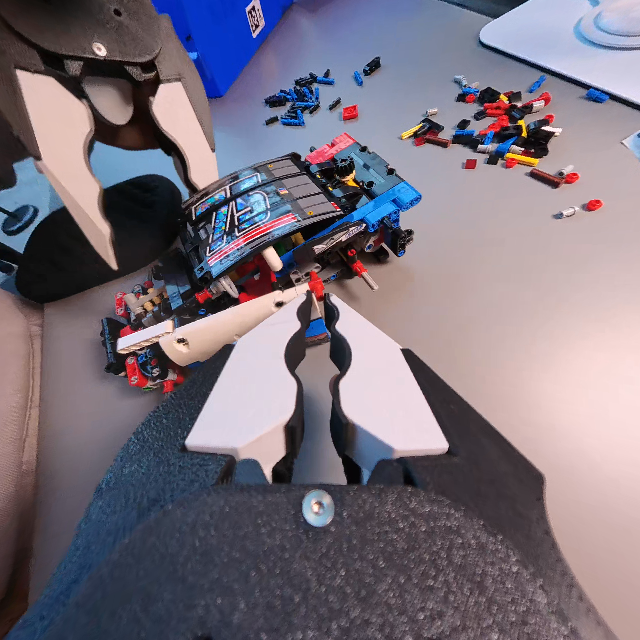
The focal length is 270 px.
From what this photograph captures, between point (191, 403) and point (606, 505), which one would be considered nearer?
point (191, 403)

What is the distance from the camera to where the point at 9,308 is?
9.96 inches

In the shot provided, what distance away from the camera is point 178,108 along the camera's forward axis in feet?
0.569

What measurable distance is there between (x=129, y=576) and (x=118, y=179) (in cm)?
44.3

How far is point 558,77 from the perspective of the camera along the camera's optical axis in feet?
0.798

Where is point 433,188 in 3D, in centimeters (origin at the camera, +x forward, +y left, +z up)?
(22.5, -9.5, 11.0)

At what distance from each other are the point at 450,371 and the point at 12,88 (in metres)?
0.277

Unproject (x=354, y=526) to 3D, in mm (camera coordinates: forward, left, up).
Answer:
(47, -6, -36)

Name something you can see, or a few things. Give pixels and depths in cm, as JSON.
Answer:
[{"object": "lego car", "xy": [263, 221], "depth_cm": 15.2}, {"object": "grey desk", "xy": [484, 312], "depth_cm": 17.3}, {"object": "blue box", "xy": [221, 40], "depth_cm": 34.4}, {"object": "white side panel", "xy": [221, 326], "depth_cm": 15.6}, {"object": "small red peg", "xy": [315, 286], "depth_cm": 15.3}]

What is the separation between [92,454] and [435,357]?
0.250 meters

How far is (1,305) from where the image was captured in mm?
249

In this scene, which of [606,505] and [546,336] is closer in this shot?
[606,505]

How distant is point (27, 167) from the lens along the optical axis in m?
2.023

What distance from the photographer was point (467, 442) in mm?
65

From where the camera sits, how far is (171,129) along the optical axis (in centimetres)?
17.3

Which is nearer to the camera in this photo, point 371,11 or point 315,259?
point 315,259

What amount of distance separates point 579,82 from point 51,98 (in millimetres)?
391

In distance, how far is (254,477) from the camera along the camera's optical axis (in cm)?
5.7
